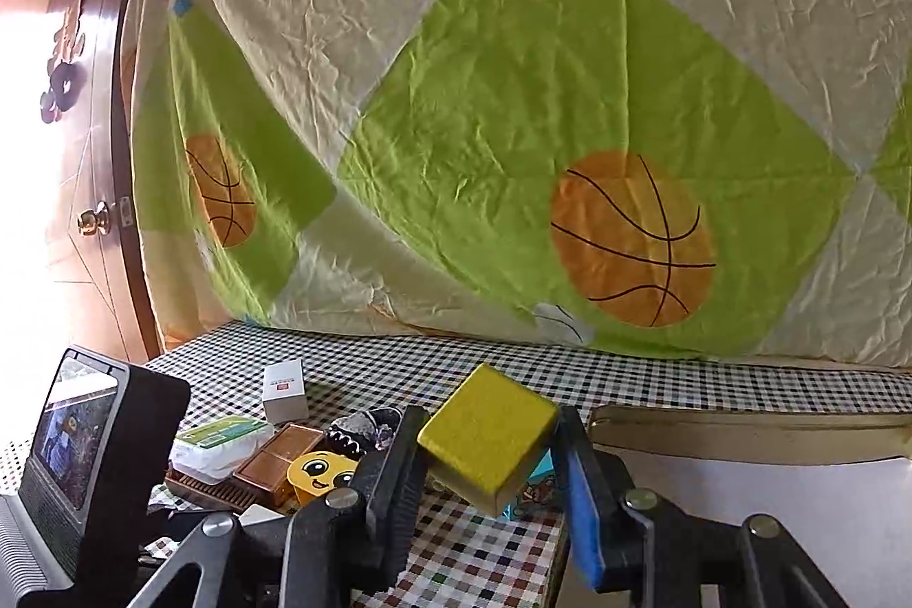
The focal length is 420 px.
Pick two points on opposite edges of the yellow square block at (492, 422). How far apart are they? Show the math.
True size ≈ 3.2 cm
Opposite edges: (453, 491), (516, 382)
Size in the image = √((516 − 453)² + (491 − 382)²) = 126 px
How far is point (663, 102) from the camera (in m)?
0.314
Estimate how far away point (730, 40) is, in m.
0.276
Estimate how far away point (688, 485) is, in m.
0.236
